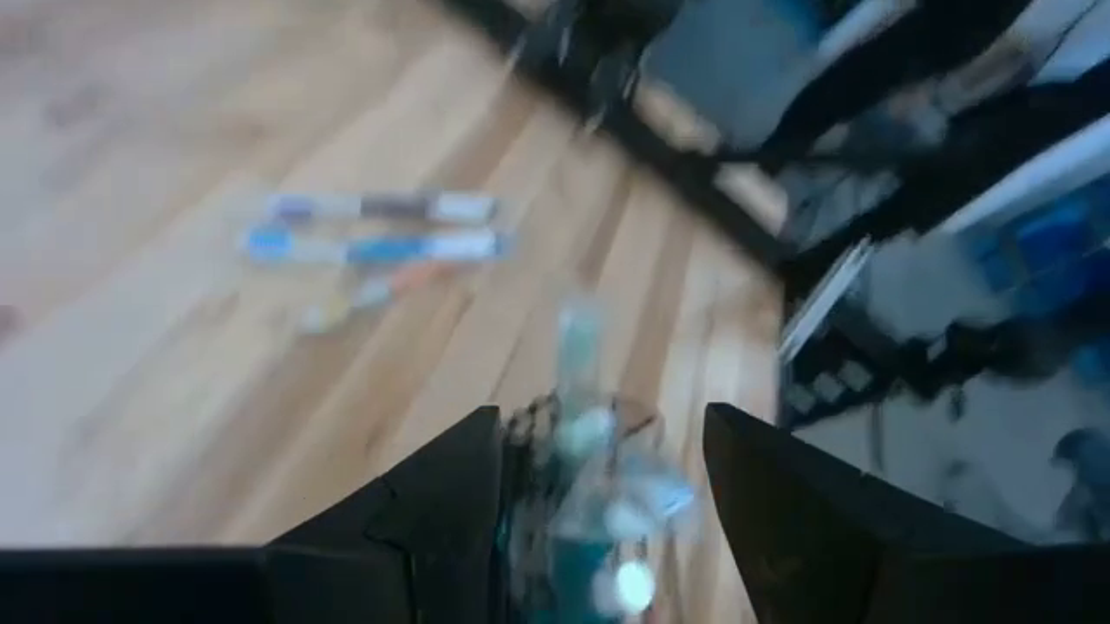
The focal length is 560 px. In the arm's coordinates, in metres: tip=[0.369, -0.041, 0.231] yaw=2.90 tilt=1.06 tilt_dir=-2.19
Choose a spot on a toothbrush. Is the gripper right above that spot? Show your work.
Toothbrush: pixel (460, 208)
Where the gripper would land: (313, 587)
Gap right in the image: about 0.043 m
Gap up in the image: about 0.272 m
Image right, in the arm's axes = (cos(yaw), sin(yaw)) = (cos(2.90), sin(2.90)) = (-0.971, 0.239)
Image up, in the arm's axes = (-sin(yaw), cos(yaw)) = (-0.239, -0.971)
Move = gap right * image right + gap up * image up = 0.043 * (-0.971, 0.239) + 0.272 * (-0.239, -0.971) = (-0.107, -0.254) m
New position = tip + move = (0.369, -0.041) + (-0.107, -0.254) = (0.262, -0.295) m
Length of the move = sqrt((-0.107)^2 + (-0.254)^2) = 0.276 m
Lined up (within 0.02 m)? 0.276 >= 0.02, so no
